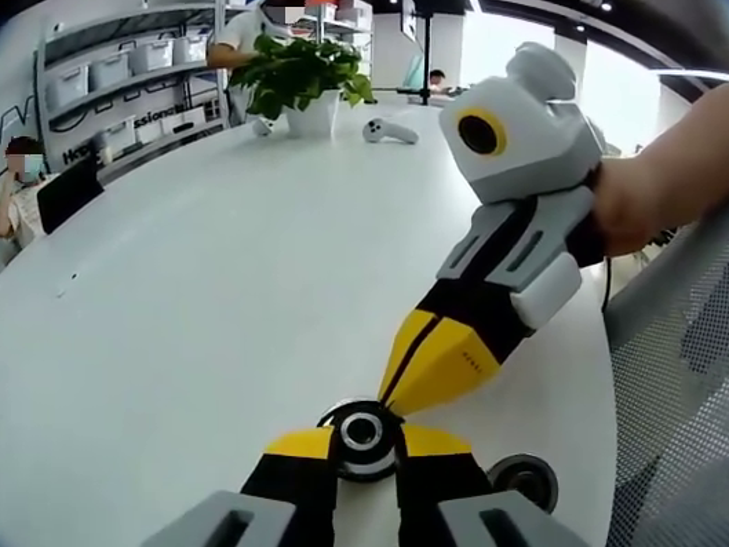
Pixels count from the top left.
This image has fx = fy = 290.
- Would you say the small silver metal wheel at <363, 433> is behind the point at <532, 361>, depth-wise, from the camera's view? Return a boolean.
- false
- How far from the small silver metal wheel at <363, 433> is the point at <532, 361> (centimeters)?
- about 12.6 centimeters
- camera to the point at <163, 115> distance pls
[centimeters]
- about 179.3 centimeters
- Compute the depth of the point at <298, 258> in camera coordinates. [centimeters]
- about 25.9 centimeters
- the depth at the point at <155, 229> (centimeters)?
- about 32.8 centimeters
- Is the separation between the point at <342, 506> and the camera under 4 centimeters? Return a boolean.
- false
